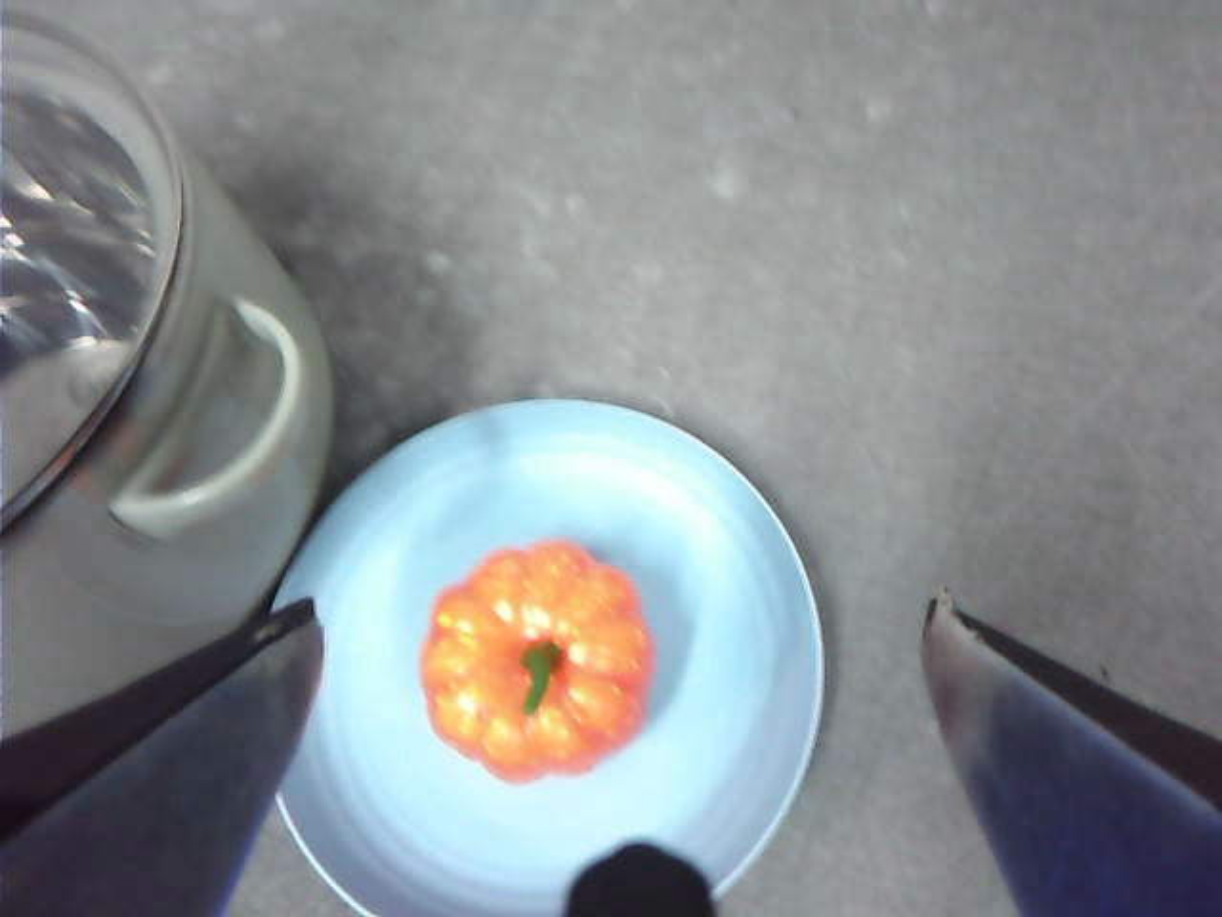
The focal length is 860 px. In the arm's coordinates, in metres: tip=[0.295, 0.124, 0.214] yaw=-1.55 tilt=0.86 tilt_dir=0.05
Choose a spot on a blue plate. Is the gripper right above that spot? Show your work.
Blue plate: at (737, 554)
Where the gripper would land: (634, 789)
Gap right in the image: about 0.041 m
Gap up in the image: about 0.085 m
Image right, in the arm's axes = (cos(yaw), sin(yaw)) = (cos(-1.55), sin(-1.55)) = (0.021, -1.000)
Image up, in the arm's axes = (-sin(yaw), cos(yaw)) = (1.000, 0.021)
Move = gap right * image right + gap up * image up = 0.041 * (0.021, -1.000) + 0.085 * (1.000, 0.021) = (0.086, -0.039) m
Target = tip + move = (0.295, 0.124) + (0.086, -0.039) = (0.381, 0.085) m
Distance to move = sqrt(0.086^2 + (-0.039)^2) = 0.094 m
Lined up (within 0.02 m)? 0.094 >= 0.02, so no
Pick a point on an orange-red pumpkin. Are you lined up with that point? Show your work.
Orange-red pumpkin: at (537, 656)
Where the gripper would land: (634, 789)
Gap right in the image: about -0.030 m
Gap up in the image: about 0.032 m
Image right, in the arm's axes = (cos(yaw), sin(yaw)) = (cos(-1.55), sin(-1.55)) = (0.021, -1.000)
Image up, in the arm's axes = (-sin(yaw), cos(yaw)) = (1.000, 0.021)
Move = gap right * image right + gap up * image up = -0.030 * (0.021, -1.000) + 0.032 * (1.000, 0.021) = (0.031, 0.031) m
Target = tip + move = (0.295, 0.124) + (0.031, 0.031) = (0.326, 0.155) m
Distance to move = sqrt(0.031^2 + 0.031^2) = 0.044 m
Lined up (within 0.02 m)? 0.044 >= 0.02, so no
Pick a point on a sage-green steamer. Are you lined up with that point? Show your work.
Sage-green steamer: at (201, 476)
Where the gripper would land: (634, 789)
Gap right in the image: about -0.127 m
Gap up in the image: about 0.073 m
Image right, in the arm's axes = (cos(yaw), sin(yaw)) = (cos(-1.55), sin(-1.55)) = (0.021, -1.000)
Image up, in the arm's axes = (-sin(yaw), cos(yaw)) = (1.000, 0.021)
Move = gap right * image right + gap up * image up = -0.127 * (0.021, -1.000) + 0.073 * (1.000, 0.021) = (0.070, 0.129) m
Target = tip + move = (0.295, 0.124) + (0.070, 0.129) = (0.365, 0.253) m
Distance to move = sqrt(0.070^2 + 0.129^2) = 0.147 m
Lined up (within 0.02 m)? 0.147 >= 0.02, so no
